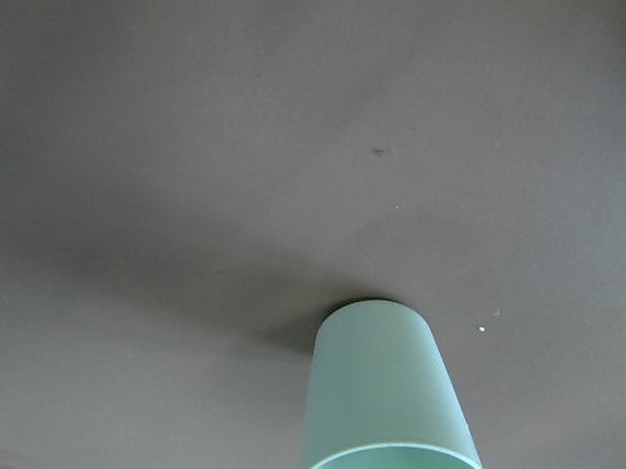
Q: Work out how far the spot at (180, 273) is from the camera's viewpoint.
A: approximately 257 millimeters
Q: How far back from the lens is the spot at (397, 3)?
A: approximately 180 millimeters
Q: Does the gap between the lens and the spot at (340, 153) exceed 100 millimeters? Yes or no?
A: yes
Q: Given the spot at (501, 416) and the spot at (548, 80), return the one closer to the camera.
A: the spot at (548, 80)
